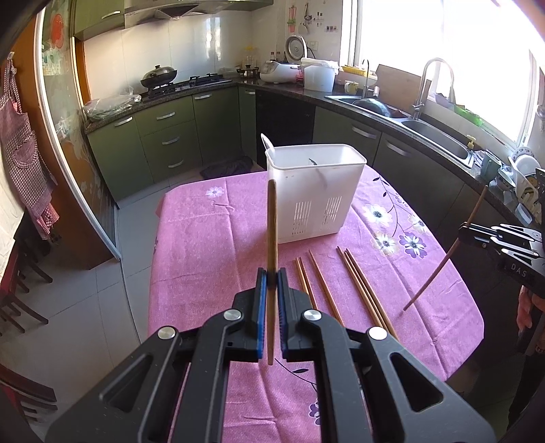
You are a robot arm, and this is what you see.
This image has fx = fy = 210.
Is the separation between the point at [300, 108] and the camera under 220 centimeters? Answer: yes
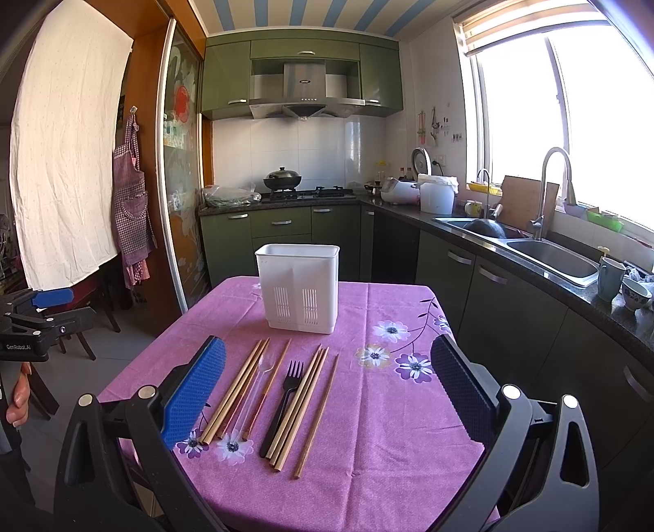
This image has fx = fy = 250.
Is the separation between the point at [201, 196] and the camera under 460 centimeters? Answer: yes
